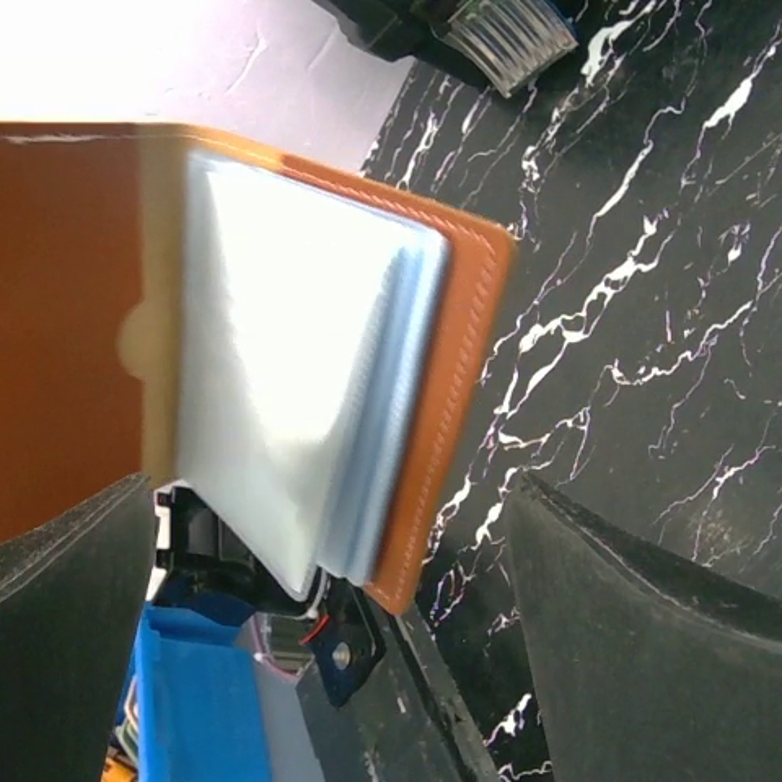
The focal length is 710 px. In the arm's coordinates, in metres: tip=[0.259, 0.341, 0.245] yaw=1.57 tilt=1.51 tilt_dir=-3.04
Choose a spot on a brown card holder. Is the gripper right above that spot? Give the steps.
Brown card holder: pixel (13, 219)
Spot straight below the gripper: (387, 504)
Offset right in the picture ≈ -0.006 m
Offset up in the picture ≈ 0.045 m
Picture right, in the arm's axes = (cos(yaw), sin(yaw)) = (cos(1.57), sin(1.57)) = (0.001, 1.000)
Picture up, in the arm's axes = (-sin(yaw), cos(yaw)) = (-1.000, 0.001)
Move = offset right × picture right + offset up × picture up = -0.006 × (0.001, 1.000) + 0.045 × (-1.000, 0.001) = (-0.045, -0.006) m
Goal = tip + move = (0.259, 0.341) + (-0.045, -0.006) = (0.214, 0.335) m
Length of the move = √((-0.045)² + (-0.006)²) = 0.045 m
Lined up (within 0.02 m)? 0.045 ≥ 0.02, so no
